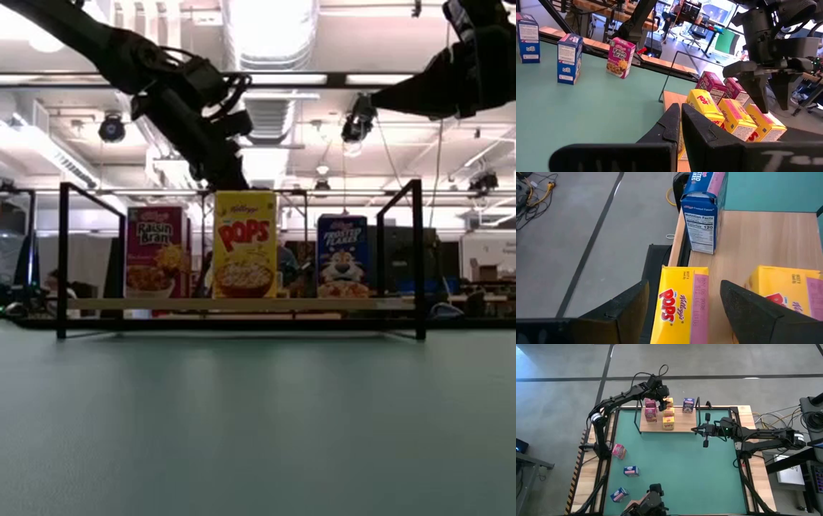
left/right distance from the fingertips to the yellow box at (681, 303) Left 0.2cm.
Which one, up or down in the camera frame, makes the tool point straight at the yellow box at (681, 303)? Down.
